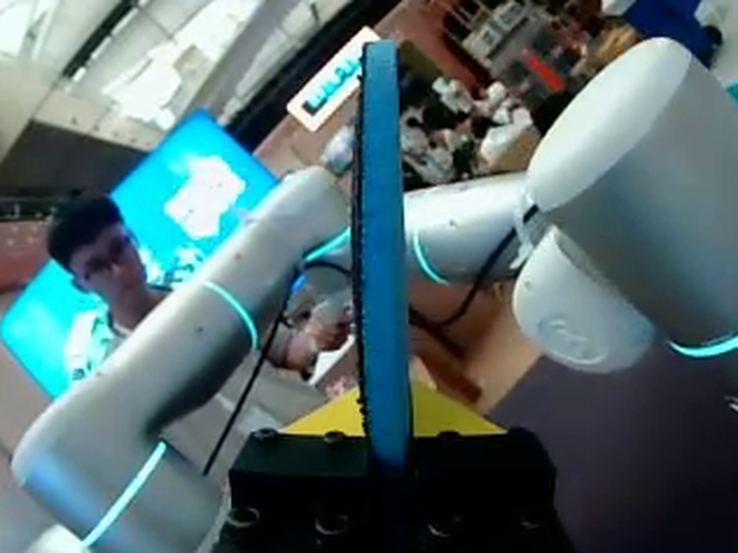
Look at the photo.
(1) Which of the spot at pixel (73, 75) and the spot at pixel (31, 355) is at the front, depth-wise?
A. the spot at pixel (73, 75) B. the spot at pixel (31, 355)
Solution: B
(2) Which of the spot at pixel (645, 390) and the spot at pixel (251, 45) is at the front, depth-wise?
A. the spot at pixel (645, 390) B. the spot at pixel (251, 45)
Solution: A
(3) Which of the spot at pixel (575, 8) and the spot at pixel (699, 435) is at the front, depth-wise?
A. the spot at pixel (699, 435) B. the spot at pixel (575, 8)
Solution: A
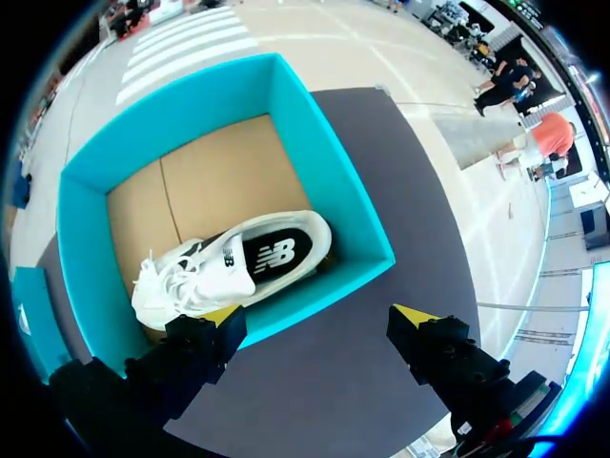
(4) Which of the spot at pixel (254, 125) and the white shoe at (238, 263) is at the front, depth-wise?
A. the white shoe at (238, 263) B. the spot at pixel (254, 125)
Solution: A
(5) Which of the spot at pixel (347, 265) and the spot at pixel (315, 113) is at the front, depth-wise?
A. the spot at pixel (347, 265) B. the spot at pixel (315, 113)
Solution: B
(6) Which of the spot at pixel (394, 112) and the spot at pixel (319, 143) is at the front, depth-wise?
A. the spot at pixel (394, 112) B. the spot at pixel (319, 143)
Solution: B
